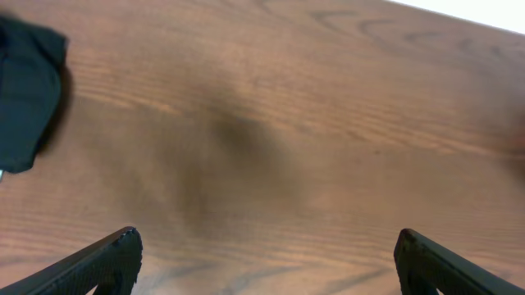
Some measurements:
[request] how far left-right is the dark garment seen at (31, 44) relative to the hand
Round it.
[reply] Probably 27 cm left.
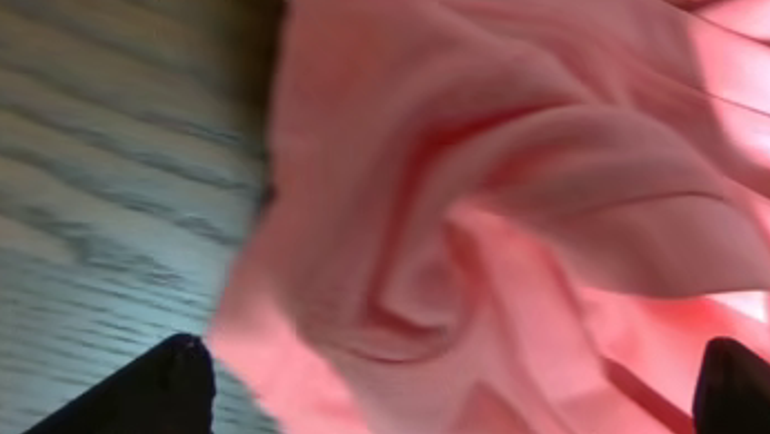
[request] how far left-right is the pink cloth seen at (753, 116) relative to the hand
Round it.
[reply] Probably 8 cm right.
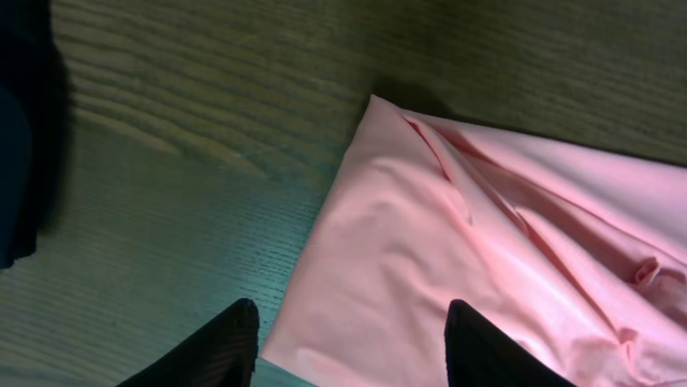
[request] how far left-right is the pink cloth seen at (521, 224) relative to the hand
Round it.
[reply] Probably 10 cm right.
